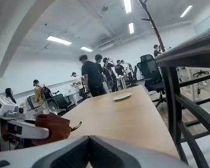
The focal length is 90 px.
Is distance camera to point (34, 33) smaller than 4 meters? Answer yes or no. yes
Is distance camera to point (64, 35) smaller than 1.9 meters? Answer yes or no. no
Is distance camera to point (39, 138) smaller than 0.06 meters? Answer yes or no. no
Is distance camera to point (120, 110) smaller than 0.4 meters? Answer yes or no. no
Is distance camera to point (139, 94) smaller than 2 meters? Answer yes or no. yes
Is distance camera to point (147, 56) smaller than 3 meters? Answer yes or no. yes
